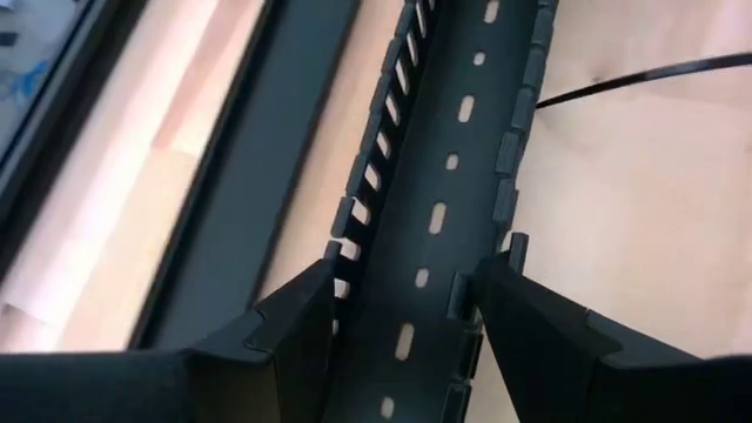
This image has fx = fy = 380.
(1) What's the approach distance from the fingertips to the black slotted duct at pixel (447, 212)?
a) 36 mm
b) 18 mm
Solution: b)
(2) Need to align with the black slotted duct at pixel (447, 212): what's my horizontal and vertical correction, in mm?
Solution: Right: 11 mm; up: 15 mm.
